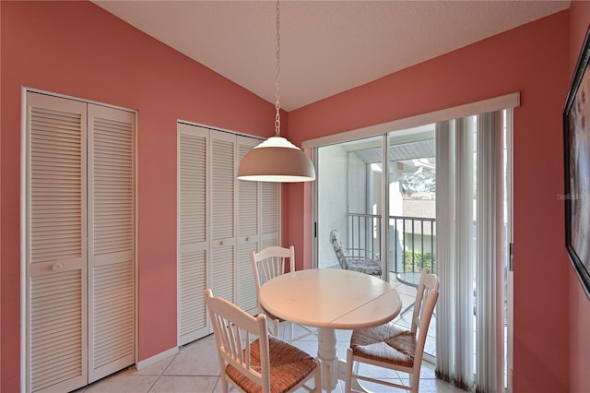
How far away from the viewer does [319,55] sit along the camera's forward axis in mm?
2164

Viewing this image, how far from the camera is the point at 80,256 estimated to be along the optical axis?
186cm

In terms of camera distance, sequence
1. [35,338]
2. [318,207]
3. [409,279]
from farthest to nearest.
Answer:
1. [318,207]
2. [409,279]
3. [35,338]

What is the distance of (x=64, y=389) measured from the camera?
1.80 m

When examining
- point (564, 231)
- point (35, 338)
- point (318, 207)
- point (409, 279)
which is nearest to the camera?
point (564, 231)

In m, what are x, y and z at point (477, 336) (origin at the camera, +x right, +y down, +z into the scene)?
(1.29, 0.99, 1.79)

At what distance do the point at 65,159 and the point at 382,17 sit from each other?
2415mm

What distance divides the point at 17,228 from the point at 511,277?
3.19m

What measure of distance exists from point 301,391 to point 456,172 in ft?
6.50

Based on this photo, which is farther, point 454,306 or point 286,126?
point 286,126

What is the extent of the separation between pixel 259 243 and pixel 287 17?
2.26 m

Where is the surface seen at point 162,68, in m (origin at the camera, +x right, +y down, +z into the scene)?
(-1.18, -1.14, 2.26)

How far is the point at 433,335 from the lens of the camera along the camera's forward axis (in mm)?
2396

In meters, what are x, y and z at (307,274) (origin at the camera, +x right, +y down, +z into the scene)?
(0.10, 0.64, 2.08)

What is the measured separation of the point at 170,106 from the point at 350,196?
2.26 metres

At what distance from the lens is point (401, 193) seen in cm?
246

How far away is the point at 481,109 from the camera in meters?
1.75

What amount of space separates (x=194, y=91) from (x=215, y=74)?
0.34 m

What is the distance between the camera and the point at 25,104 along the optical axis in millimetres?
1646

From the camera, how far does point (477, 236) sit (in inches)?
71.1

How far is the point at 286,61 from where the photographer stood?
2297 mm

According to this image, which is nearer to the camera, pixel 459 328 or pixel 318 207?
pixel 459 328

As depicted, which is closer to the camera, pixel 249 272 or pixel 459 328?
pixel 459 328
